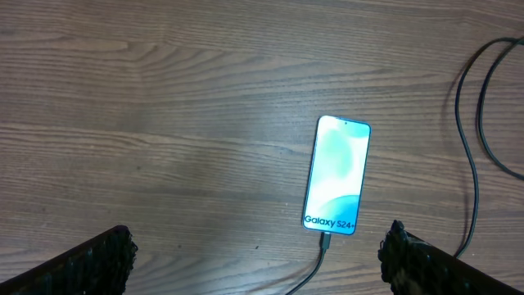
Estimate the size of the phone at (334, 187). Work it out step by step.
Physical size: about 15.7 cm
Edge pixels: (327, 231), (346, 119)
Size in the image = sqrt((346 - 327)^2 + (231 - 119)^2) = 114 px
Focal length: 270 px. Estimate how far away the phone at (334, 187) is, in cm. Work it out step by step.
Distance from the camera = focal length * physical size / size in the image = 270 * 15.7 / 114 = 37.2 cm
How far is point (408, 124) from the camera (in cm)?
38.6
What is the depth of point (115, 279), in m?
0.086
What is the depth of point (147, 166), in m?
0.357
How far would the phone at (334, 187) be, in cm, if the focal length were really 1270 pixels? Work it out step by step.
Distance from the camera = focal length * physical size / size in the image = 1270 * 15.7 / 114 = 174.9 cm
